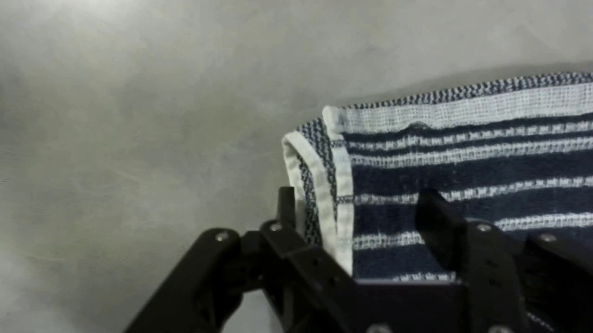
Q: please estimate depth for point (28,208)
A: 19.8 centimeters.
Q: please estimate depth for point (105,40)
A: 19.4 centimeters.
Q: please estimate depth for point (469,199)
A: 17.9 centimeters.
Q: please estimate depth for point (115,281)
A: 20.1 centimeters.
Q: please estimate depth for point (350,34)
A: 19.7 centimeters.
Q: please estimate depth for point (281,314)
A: 11.1 centimeters.
